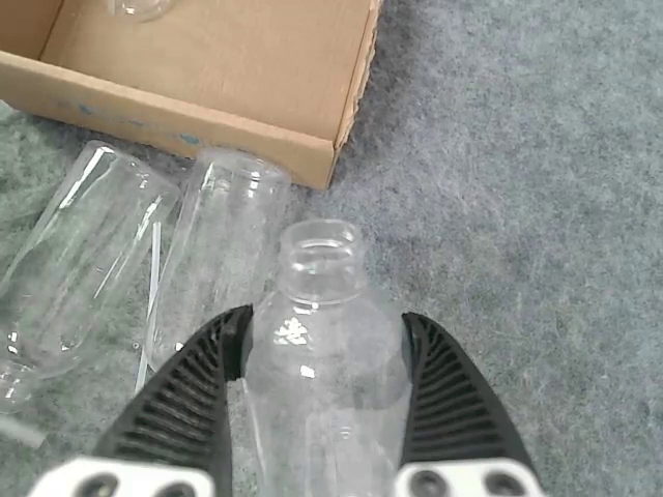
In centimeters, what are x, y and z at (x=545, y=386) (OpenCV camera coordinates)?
(10.0, 6.5, 21.8)

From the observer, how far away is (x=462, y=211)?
0.751 feet

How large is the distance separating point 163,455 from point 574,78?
0.850 ft

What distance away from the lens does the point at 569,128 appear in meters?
0.240

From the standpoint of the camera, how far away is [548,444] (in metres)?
0.213

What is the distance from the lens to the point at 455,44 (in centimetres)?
24.5

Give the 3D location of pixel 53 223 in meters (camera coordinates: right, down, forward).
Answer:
(-0.128, -0.011, 0.221)

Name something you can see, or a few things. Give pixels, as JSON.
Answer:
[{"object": "uncapped bottle", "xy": [322, 274]}]

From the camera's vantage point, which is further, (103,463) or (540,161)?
(540,161)

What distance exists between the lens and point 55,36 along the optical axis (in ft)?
0.773

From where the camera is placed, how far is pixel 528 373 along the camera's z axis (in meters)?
0.218

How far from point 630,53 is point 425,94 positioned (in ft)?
0.381

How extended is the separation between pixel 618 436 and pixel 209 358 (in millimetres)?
202

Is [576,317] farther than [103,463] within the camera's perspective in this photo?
Yes

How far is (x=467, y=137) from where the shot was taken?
23.6 cm

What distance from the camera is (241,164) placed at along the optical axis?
0.205 m

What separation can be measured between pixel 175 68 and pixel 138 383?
152 mm
